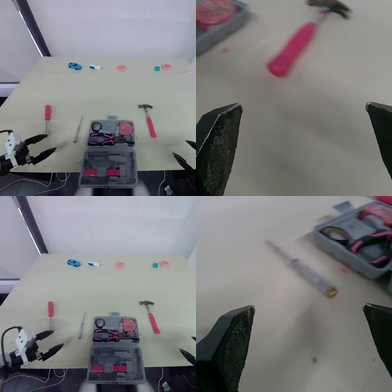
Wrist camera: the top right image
the surface at (x=207, y=177) further from lens than the surface at (x=215, y=15)
A. Yes B. No
Answer: B. No
Say the depth of the hammer at (x=300, y=40).
A. 24 centimetres B. 48 centimetres
Answer: A. 24 centimetres
Could you estimate how far the surface at (x=281, y=67) is from the camera?
A. 36 centimetres B. 21 centimetres
Answer: B. 21 centimetres
What's the range from the camera to the surface at (x=315, y=20)?
A. 27 centimetres B. 15 centimetres C. 50 centimetres D. 8 centimetres
Answer: A. 27 centimetres
